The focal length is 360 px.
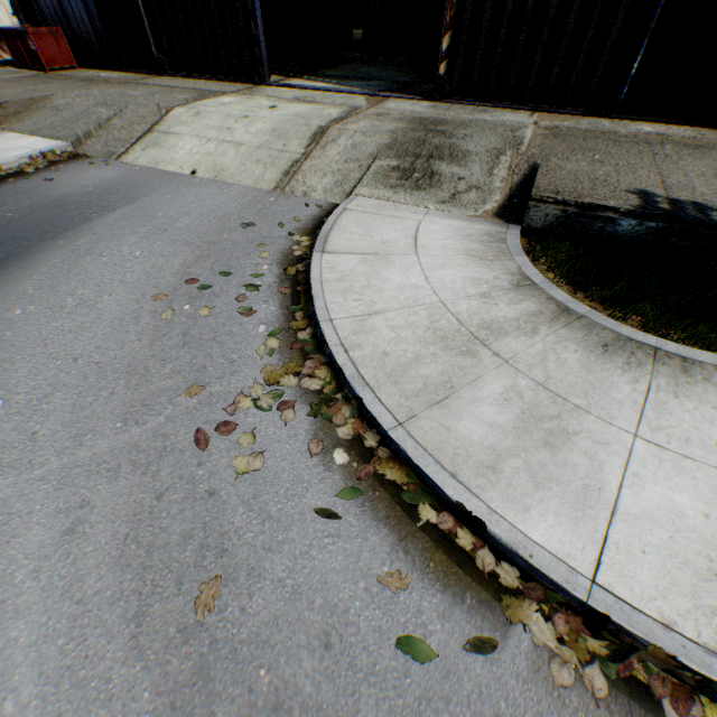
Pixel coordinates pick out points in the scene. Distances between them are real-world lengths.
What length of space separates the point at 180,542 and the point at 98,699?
82cm

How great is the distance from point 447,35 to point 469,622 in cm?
1230

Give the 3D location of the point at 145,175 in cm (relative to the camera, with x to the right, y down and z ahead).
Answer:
(-463, -398, 779)

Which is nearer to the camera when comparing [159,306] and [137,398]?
[137,398]

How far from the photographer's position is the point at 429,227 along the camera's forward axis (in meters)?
5.64

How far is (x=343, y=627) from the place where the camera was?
7.21 ft

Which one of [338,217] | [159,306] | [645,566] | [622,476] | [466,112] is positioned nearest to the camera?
[645,566]

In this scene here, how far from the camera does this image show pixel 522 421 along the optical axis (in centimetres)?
305

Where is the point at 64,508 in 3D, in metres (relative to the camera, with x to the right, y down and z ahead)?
(-2.21, 1.13, 2.70)

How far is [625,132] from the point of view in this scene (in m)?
7.95

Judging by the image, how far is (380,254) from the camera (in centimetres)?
503

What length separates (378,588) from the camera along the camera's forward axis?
235cm

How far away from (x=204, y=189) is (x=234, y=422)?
19.6ft

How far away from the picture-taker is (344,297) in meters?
4.30

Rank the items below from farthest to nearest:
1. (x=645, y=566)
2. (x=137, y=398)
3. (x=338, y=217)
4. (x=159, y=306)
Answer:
(x=338, y=217)
(x=159, y=306)
(x=137, y=398)
(x=645, y=566)

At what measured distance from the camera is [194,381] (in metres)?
3.60

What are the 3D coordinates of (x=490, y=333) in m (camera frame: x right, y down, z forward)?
(1.42, -0.27, 3.86)

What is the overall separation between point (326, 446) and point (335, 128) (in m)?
7.71

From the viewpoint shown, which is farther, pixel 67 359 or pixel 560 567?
pixel 67 359

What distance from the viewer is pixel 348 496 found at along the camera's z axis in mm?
2768

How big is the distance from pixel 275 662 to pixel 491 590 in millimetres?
1399

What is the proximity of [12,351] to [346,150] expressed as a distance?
21.9 feet

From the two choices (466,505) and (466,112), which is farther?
(466,112)
